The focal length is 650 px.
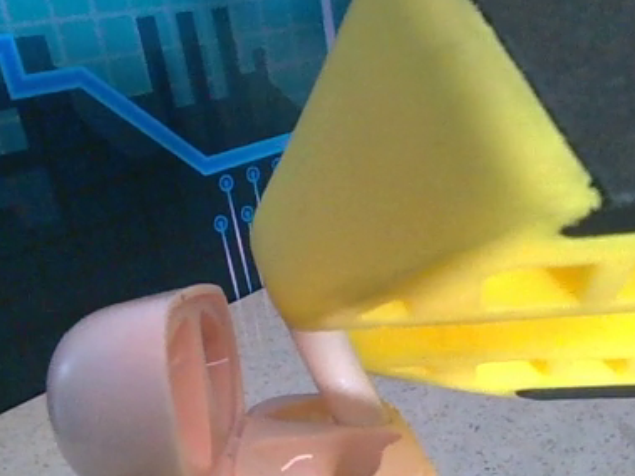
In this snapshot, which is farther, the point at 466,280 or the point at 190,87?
the point at 190,87

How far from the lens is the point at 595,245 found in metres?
0.050

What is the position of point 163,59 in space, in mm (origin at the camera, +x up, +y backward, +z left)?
(169, -637, 147)

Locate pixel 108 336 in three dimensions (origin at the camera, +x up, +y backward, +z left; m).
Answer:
(-0.010, -0.063, 0.020)

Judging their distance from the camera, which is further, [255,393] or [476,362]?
[255,393]

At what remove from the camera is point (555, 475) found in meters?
0.366

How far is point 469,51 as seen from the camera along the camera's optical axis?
0.181 feet

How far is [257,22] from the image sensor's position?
2.332 feet

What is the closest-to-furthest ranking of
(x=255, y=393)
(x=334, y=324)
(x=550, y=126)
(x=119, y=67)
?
(x=550, y=126), (x=334, y=324), (x=255, y=393), (x=119, y=67)

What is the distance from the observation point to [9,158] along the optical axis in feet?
1.786

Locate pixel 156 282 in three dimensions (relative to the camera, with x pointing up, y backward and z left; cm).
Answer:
(-4.5, -64.7, 15.9)

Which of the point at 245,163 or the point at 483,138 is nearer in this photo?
the point at 483,138

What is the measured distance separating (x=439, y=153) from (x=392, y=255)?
0.010m

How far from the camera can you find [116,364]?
0.060 meters

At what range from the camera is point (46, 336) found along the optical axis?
0.573 meters

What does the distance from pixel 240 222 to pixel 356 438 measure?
0.656 meters

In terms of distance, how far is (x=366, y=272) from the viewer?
63mm

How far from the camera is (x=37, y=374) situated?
0.569 meters

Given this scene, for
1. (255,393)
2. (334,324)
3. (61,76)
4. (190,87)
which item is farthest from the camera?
(190,87)

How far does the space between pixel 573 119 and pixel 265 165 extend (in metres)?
0.694

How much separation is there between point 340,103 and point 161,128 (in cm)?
60.2

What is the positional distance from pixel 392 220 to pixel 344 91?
1.5 centimetres
